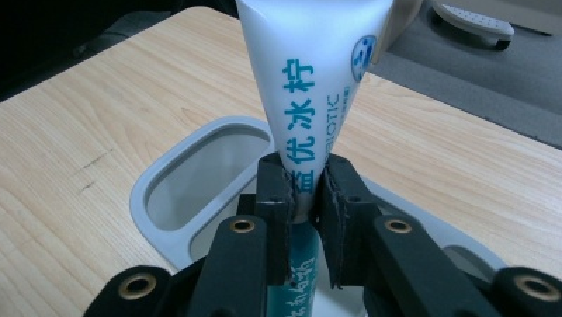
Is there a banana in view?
No, there isn't.
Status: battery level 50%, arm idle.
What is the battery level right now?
The battery level is 50%.
Please report how much more distance separates the camera from the light grey holder at <160, 174> than from the white toothpaste tube at <312, 82>. Answer in cm. Answer in JSON.
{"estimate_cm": 6.6}
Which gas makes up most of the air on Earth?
Nitrogen.
i need the depth for pixel <441, 222>
Answer in cm. Answer in JSON.
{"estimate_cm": 12.0}
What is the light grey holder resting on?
The light grey holder is on a table with a light wood surface.
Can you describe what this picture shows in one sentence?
A black gripper is holding a white and teal tube with Chinese writing on it, above a light grey holder on a wooden table.
